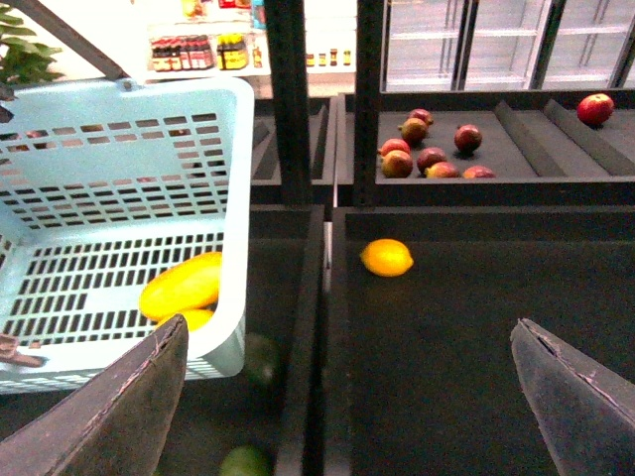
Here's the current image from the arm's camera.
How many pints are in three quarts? Six pints
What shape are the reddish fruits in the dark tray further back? Roughly round
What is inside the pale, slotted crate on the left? There are yellow, rounded fruit-like items in the pale crate.
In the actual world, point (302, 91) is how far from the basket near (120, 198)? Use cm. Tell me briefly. That's roughly 26.6 cm.
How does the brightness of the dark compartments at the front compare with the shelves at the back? The front compartments are very dark, while the shelves at the back are brightly lit.
